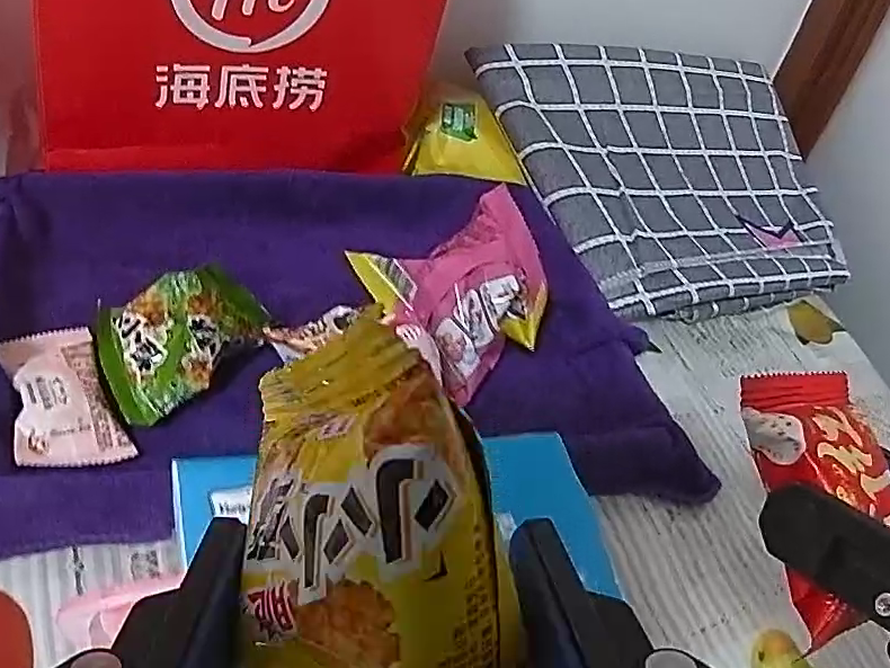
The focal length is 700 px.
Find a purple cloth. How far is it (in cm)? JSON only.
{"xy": [63, 246], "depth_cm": 35.7}
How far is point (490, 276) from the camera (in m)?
0.335
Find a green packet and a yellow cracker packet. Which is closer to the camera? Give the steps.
Green packet: pixel (163, 343), depth ~ 29.5 cm
Yellow cracker packet: pixel (382, 628), depth ~ 8.1 cm
Comparison: 8.1 < 29.5
Closer: yellow cracker packet
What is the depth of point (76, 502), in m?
0.242
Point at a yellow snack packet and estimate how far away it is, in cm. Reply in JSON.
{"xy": [451, 134], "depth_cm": 44.7}
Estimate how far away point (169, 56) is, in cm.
33.0
